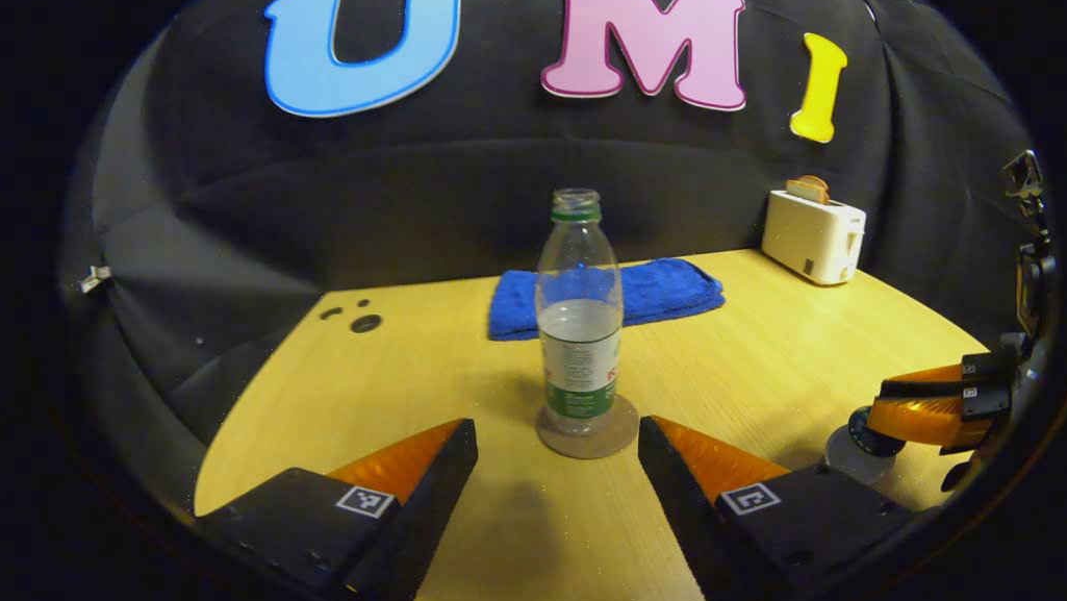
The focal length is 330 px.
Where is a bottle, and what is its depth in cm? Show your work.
Pixel: (577, 290)
Opposite edges: (538, 314), (623, 309)
Size in the image = √((623 - 538)² + (314 - 309)²) = 85 px
True size ≈ 5.8 cm
Depth = focal length × true size / size in the image = 330 × 5.8 / 85 = 22.5 cm
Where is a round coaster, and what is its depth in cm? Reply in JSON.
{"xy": [591, 446], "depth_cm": 25.8}
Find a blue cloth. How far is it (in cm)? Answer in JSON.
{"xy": [669, 290], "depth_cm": 47.1}
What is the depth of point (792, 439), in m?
0.210
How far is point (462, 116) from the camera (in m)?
0.405
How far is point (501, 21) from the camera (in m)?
0.325
